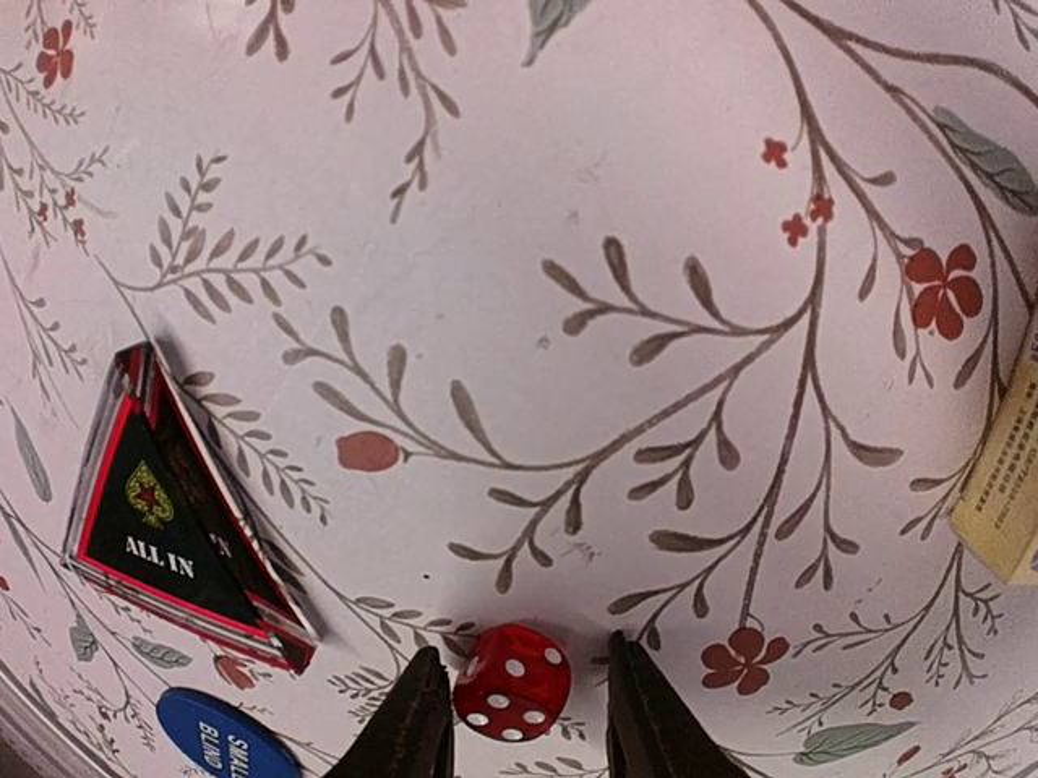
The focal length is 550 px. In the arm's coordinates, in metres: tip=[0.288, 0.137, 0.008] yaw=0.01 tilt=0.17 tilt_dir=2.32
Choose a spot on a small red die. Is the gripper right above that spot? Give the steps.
Small red die: at (513, 684)
Spot straight below the gripper: (528, 668)
Error right in the picture ≈ -0.002 m
Error up in the picture ≈ 0.004 m
Picture right, in the arm's axes = (cos(yaw), sin(yaw)) = (cos(0.01), sin(0.01)) = (1.000, 0.010)
Picture up, in the arm's axes = (-sin(yaw), cos(yaw)) = (-0.010, 1.000)
Move = error right · picture right + error up · picture up = -0.002 · (1.000, 0.010) + 0.004 · (-0.010, 1.000) = (-0.002, 0.004) m
Goal = tip + move = (0.288, 0.137) + (-0.002, 0.004) = (0.286, 0.141) m
Length of the move = √((-0.002)² + 0.004²) = 0.004 m
Lined up (within 0.02 m)? 0.004 < 0.02, so yes
